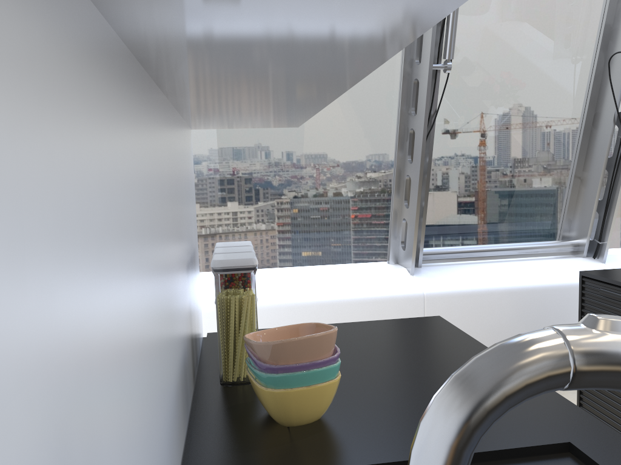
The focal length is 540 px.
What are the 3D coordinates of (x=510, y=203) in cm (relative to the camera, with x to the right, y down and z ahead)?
(139, -20, 372)

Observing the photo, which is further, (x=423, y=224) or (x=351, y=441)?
(x=423, y=224)

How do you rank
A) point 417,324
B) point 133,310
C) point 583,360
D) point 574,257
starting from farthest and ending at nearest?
point 574,257 → point 417,324 → point 133,310 → point 583,360

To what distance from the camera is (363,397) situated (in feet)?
4.00

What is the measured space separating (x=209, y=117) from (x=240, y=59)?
0.68 meters

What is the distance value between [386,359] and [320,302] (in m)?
1.72

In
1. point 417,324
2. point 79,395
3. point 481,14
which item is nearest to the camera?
point 79,395

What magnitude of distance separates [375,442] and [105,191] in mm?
747

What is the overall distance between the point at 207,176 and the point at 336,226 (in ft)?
2.97

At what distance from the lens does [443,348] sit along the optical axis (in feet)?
5.05

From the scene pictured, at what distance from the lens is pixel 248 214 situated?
11.4 ft

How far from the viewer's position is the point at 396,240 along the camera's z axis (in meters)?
3.67

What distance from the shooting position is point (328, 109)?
3288mm

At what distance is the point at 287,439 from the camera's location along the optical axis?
104cm

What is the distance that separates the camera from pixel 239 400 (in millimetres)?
1227

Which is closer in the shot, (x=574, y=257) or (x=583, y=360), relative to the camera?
(x=583, y=360)

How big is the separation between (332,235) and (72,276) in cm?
325

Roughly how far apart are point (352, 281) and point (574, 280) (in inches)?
56.0

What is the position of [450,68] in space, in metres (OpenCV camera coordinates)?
(0.79, -0.92, 3.01)

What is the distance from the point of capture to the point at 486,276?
346 centimetres

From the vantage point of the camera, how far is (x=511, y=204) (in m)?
3.73

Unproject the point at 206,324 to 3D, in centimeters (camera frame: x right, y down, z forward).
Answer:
(-60, 53, 309)
